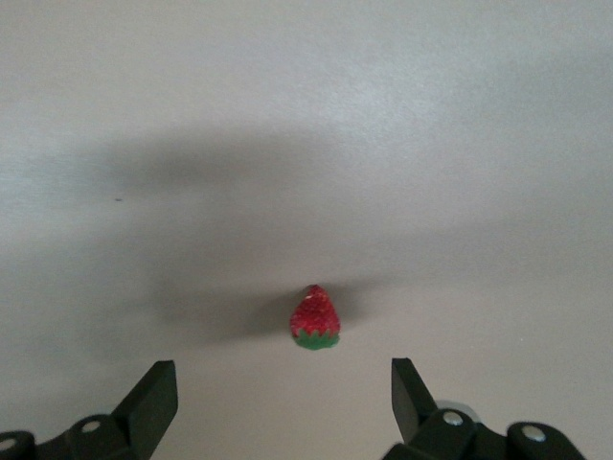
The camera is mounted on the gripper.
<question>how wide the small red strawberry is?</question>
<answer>About 29 mm.</answer>
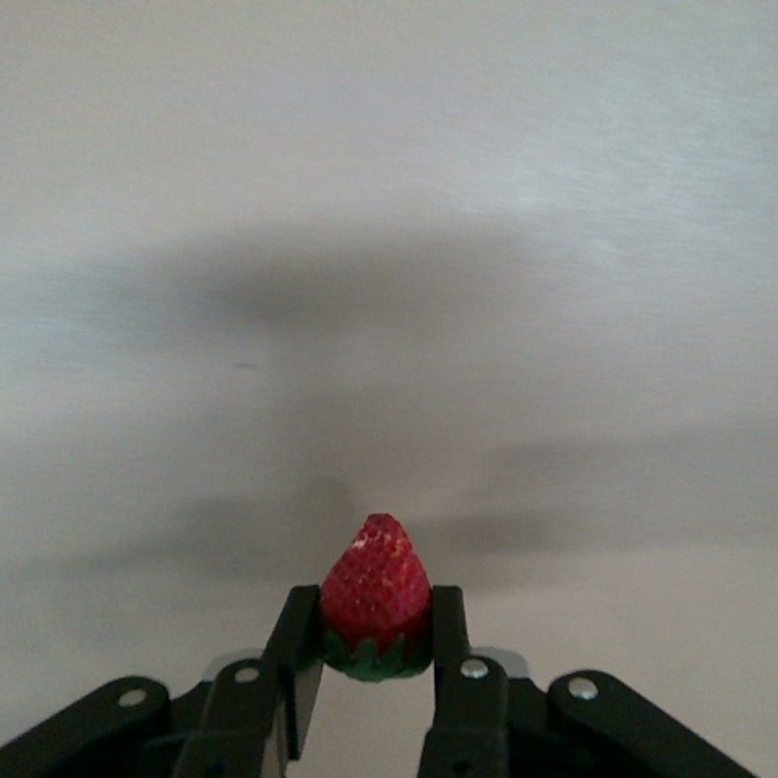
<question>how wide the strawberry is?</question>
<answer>About 26 mm.</answer>
